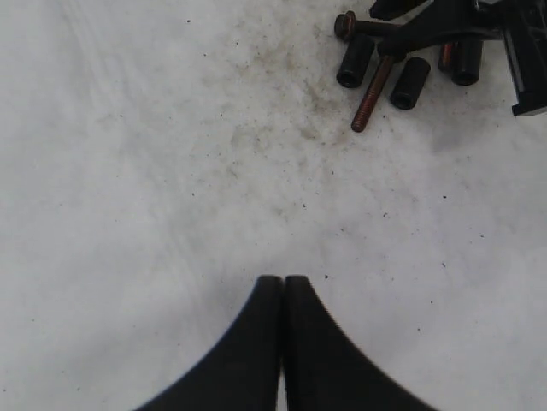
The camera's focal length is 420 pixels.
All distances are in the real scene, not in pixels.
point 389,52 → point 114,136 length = 187 mm.
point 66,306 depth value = 224 mm.
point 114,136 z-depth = 255 mm.
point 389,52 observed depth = 287 mm.
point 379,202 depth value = 277 mm.
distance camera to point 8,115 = 247 mm.
